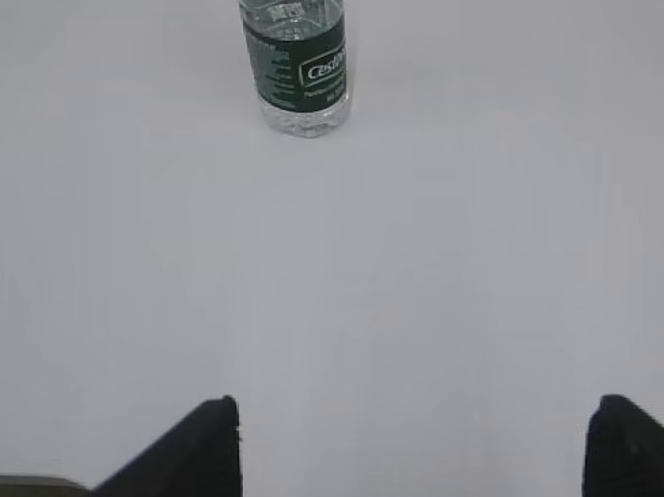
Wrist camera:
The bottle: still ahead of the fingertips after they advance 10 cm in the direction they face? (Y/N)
Y
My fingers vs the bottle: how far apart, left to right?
Left 5.8 cm
